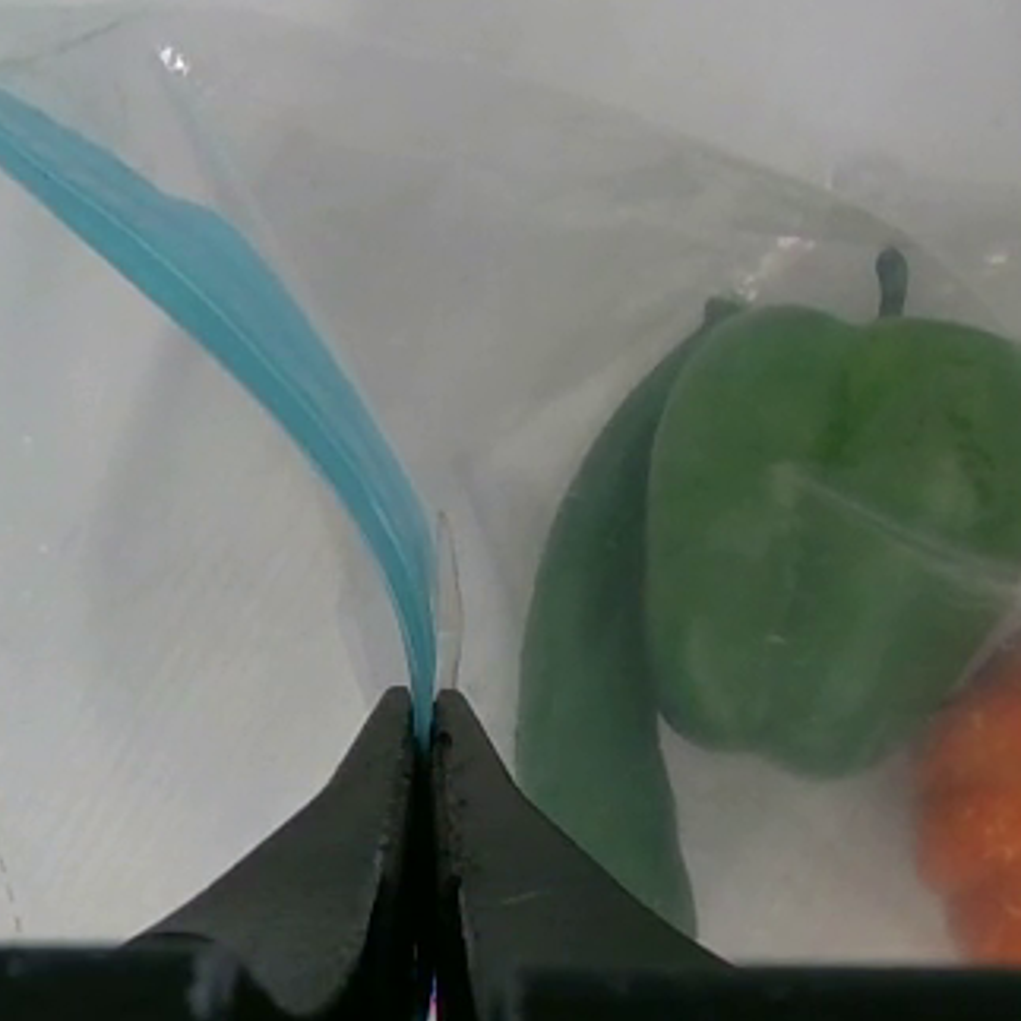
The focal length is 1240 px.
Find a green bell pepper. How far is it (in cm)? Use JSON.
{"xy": [858, 478], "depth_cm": 26.7}
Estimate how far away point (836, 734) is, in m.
0.27
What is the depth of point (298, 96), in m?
0.30
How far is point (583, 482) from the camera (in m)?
0.28
